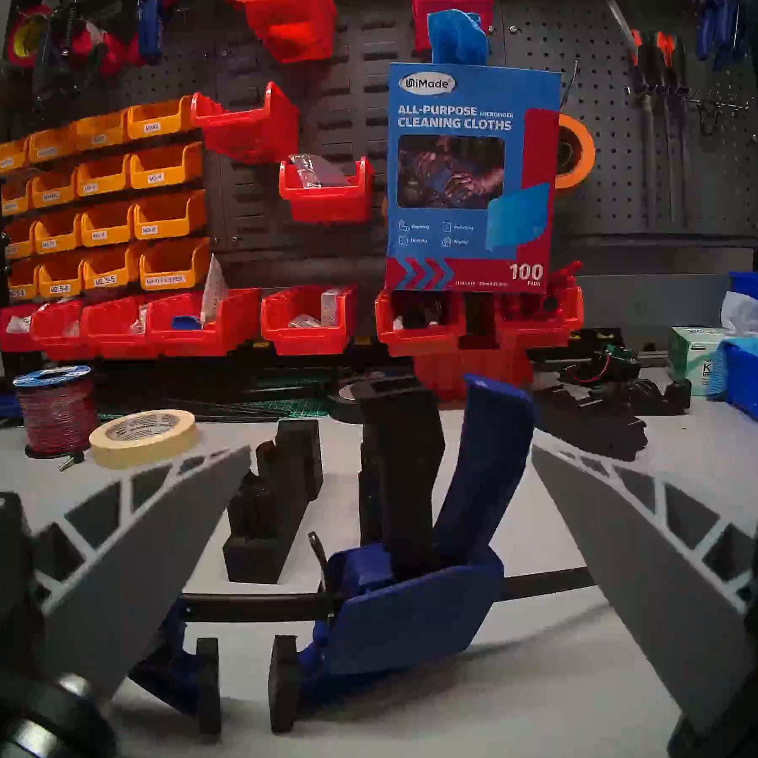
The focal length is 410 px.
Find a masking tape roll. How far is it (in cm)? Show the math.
Position in the image: (119, 445)
Endpoints: (91, 449), (196, 426)
Size in pixels = √((196 − 91)² + (449 − 426)²) = 107 px
Actual size ≈ 10.9 cm
Depth = focal length × actual size ÷ size in pixels = 410 × 10.9 ÷ 107 = 41.8 cm
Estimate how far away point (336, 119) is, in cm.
61.1
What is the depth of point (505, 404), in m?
0.15
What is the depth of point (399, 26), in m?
0.58
